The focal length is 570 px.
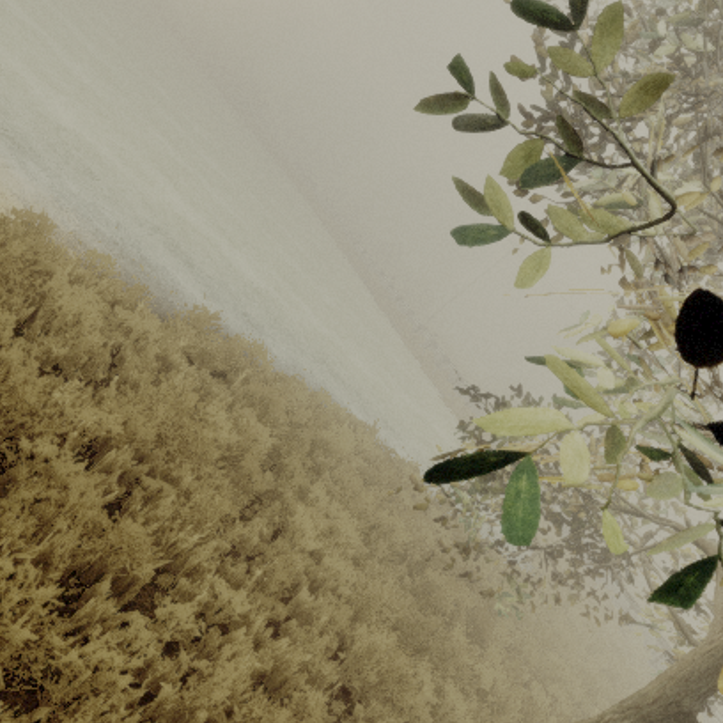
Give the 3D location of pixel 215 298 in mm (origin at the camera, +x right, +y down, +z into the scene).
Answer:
(-2902, -1293, 12160)

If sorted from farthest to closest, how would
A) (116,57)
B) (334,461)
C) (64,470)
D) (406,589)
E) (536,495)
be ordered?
(116,57) → (334,461) → (406,589) → (64,470) → (536,495)

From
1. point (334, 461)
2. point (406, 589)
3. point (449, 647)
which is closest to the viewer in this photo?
point (449, 647)

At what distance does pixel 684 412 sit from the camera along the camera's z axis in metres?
9.70

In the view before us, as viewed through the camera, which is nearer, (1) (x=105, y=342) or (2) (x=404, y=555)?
(1) (x=105, y=342)

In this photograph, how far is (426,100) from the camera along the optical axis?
5.56 ft

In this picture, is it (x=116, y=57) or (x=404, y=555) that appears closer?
(x=404, y=555)

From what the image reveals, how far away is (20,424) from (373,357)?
1889 cm

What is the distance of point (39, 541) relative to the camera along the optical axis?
4.38 metres

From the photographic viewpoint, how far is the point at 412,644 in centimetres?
717

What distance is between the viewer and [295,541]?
21.8ft

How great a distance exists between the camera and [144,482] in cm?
555

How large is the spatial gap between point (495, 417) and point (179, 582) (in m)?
4.72

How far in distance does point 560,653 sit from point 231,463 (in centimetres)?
875

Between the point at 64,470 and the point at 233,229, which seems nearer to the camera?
the point at 64,470

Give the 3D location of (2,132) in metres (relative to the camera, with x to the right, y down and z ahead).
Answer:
(-5.65, -3.69, 9.98)

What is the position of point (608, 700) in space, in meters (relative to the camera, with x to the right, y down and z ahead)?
(5.72, 7.82, 12.43)

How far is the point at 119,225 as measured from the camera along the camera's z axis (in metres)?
10.9

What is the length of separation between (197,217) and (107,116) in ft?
13.4

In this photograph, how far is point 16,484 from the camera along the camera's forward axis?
463 cm
